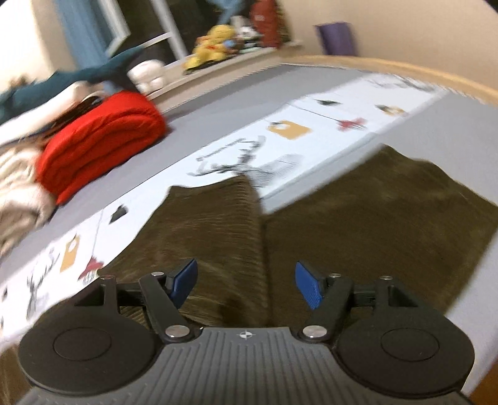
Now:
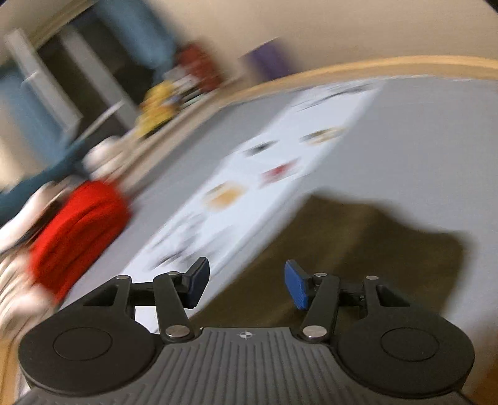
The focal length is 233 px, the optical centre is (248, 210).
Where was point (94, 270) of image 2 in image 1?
[108, 177]
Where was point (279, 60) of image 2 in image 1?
[346, 42]
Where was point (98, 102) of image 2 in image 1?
[149, 27]
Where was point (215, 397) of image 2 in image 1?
on the gripper
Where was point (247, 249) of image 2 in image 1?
[318, 174]
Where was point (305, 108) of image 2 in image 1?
[372, 87]
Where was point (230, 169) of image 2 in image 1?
[293, 112]
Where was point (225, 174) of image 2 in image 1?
[288, 115]
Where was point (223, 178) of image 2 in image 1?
[285, 117]
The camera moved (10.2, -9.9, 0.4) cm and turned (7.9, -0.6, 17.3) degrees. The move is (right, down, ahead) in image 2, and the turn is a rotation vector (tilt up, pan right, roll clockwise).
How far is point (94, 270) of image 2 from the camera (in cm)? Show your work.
Same point in image 1: (108, 177)
Lens distortion: too large to triangulate
Depth ≈ 75.7 cm
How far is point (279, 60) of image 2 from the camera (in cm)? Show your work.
Same point in image 1: (346, 42)
Lens distortion: too large to triangulate
Depth ≈ 106.1 cm
